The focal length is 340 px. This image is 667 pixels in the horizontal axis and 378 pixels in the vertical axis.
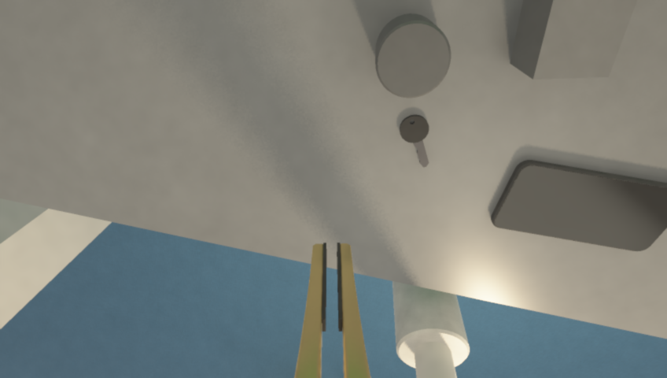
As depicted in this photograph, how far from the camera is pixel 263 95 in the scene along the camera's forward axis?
28.3cm

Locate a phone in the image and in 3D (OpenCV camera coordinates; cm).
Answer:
(583, 205), at (22.3, 1.5, 30.0)

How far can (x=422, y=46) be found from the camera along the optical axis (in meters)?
0.211

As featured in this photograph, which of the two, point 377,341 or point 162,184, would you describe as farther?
point 377,341

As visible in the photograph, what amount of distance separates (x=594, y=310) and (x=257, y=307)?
1549mm

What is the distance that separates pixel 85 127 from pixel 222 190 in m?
0.138

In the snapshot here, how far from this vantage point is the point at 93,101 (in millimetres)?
302

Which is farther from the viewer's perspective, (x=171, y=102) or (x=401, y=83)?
(x=171, y=102)

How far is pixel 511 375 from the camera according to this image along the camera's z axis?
179.0cm

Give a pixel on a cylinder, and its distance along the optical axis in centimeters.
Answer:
[411,56], 21.5 centimeters

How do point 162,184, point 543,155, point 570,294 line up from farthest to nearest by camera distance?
point 570,294
point 162,184
point 543,155

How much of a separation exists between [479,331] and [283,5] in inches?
69.43

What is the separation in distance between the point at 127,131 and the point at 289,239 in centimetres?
19.1

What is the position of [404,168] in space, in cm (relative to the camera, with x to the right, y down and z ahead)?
(6.5, -1.8, 30.7)

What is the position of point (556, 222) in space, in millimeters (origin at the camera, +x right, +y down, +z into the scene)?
(208, 31, 312)

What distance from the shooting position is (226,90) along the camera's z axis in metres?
0.284

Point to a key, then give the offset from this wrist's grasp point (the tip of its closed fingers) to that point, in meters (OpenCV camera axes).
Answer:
(416, 135), offset (0.071, -0.072, 0.137)

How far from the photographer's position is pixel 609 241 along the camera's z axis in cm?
31.8

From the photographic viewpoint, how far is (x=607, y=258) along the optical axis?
339 mm

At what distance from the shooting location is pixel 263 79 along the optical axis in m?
0.276
